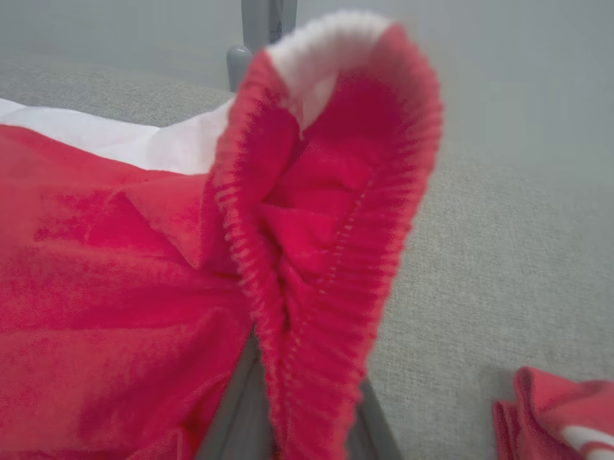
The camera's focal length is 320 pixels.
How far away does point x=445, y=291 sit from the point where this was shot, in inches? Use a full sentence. The distance from the camera to point x=445, y=291 is 5.4 inches.
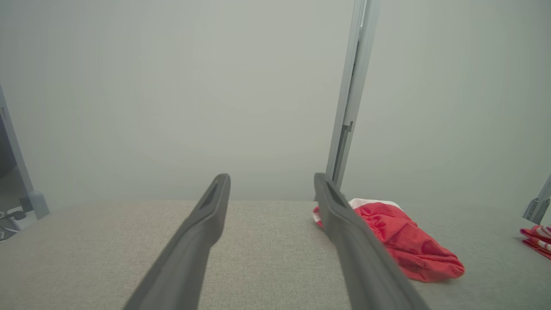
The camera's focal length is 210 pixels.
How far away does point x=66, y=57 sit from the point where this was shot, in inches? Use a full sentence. The distance from the camera to point x=66, y=57 is 22.2 inches.
